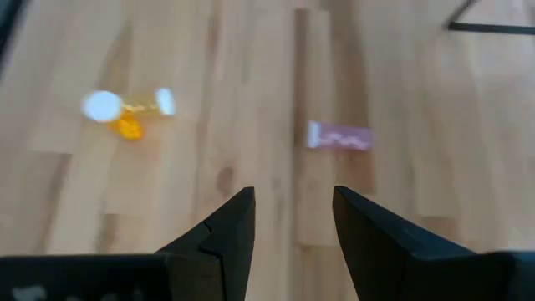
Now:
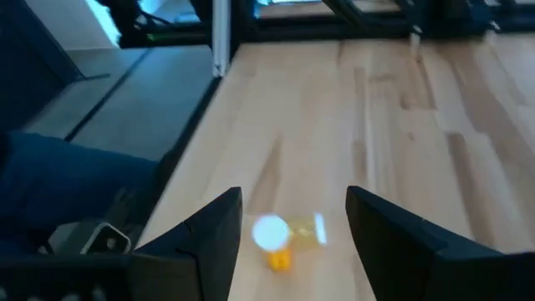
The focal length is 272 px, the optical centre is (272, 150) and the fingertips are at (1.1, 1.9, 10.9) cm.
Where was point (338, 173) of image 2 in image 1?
[190, 51]
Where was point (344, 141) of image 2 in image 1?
[199, 18]
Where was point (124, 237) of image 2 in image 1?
out of view
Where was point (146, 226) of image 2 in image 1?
out of view
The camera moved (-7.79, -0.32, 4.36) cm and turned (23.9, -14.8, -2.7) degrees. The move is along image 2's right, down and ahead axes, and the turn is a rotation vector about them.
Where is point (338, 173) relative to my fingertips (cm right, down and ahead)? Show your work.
In image 1: (190, 51)
Lens distortion: small
With the camera's turn undone = (190, 51) rotated by (-23.9, 14.8, 2.7) degrees = (268, 169)
Disparity in x = 268 - 338 = -70 px
Pixels from centre = 268 - 272 = -4 px
Depth = (focal length × move right - pixels from centre × move ahead) / disparity = (272 × (-7.79) - (-4) × 4.36) / (-70) = (-2118.88 - (-17.44)) / (-70) = -2101.44 / (-70) = 30.0 cm
Right of the camera = (x - centre x) × depth / focal length = (338 - 272) × 30.0 / 272 = 7.3 cm
Down from the camera = (y - centre y) × depth / focal length = (173 - 150) × 30.0 / 272 = 2.5 cm
From the fingertips = (right, down, depth) - fingertips = (7.3, 2.5, 30.0) - (1.1, 1.9, 10.9) = (6.2, 0.6, 19.1) cm
Between the fingers? no
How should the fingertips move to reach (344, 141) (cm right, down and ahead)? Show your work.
In image 1: (199, 18)
Lens distortion: small
With the camera's turn undone = (199, 18) rotated by (-23.9, 14.8, 2.7) degrees = (278, 142)
Disparity in x = 278 - 344 = -66 px
Pixels from centre = 278 - 272 = 6 px
Depth = (focal length × move right - pixels from centre × move ahead) / disparity = (272 × (-7.79) - 6 × 4.36) / (-66) = (-2118.88 - 26.16) / (-66) = -2145.04 / (-66) = 32.5 cm
Right of the camera = (x - centre x) × depth / focal length = (344 - 272) × 32.5 / 272 = 8.6 cm
Down from the camera = (y - centre y) × depth / focal length = (141 - 150) × 32.5 / 272 = -1.1 cm
From the fingertips = (right, down, depth) - fingertips = (8.6, -1.1, 32.5) - (1.1, 1.9, 10.9) = (7.5, -3.0, 21.6) cm
Between the fingers? no
